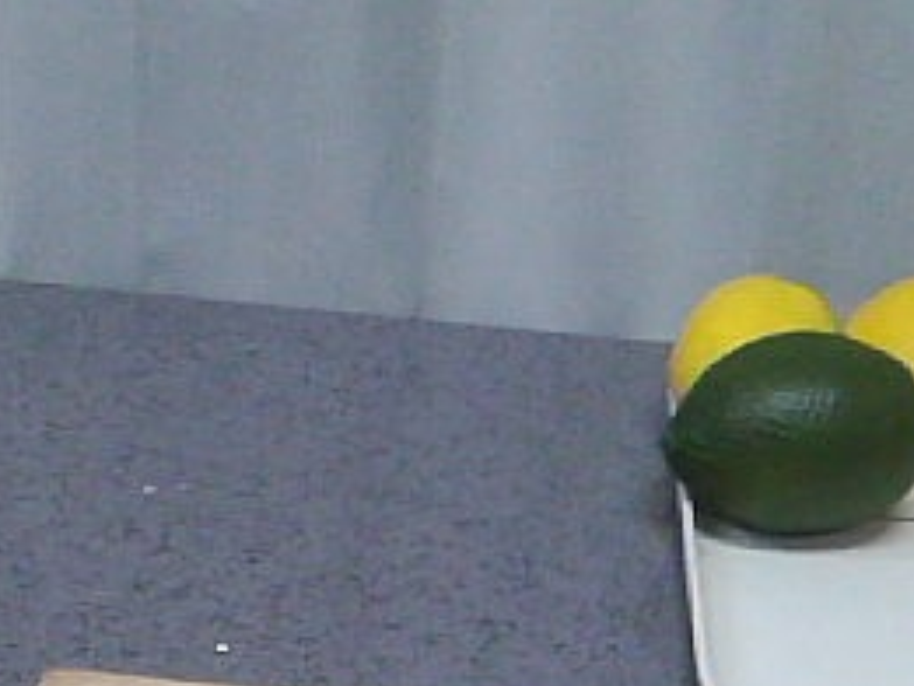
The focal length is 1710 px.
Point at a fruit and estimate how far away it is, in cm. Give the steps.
Location: (796, 439)
Endpoints: (796, 334), (796, 533)
Size in pixels = 533 - 334 = 199 px
Physical size: about 6.5 cm
Depth = focal length * physical size / size in pixels = 1710 * 6.5 / 199 = 55.9 cm
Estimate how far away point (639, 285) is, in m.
0.731
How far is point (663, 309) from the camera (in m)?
0.736
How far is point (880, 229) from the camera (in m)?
0.711
